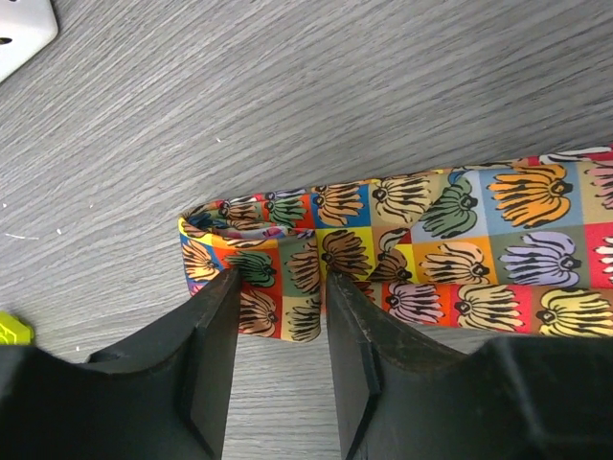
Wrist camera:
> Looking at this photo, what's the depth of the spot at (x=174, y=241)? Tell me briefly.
Estimated at 191 millimeters.
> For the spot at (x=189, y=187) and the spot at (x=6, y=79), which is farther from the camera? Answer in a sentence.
The spot at (x=6, y=79) is deeper.
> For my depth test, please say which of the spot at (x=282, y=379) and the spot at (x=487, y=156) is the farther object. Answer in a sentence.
The spot at (x=282, y=379) is the farther one.
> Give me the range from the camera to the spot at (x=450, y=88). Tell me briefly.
Maybe 126 millimeters.
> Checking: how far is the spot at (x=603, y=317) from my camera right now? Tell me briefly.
Estimated at 115 millimeters.
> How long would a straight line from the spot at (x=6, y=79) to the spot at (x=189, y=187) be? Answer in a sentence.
They're about 144 millimeters apart.
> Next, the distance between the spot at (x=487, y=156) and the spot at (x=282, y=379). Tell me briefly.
Roughly 120 millimeters in a straight line.
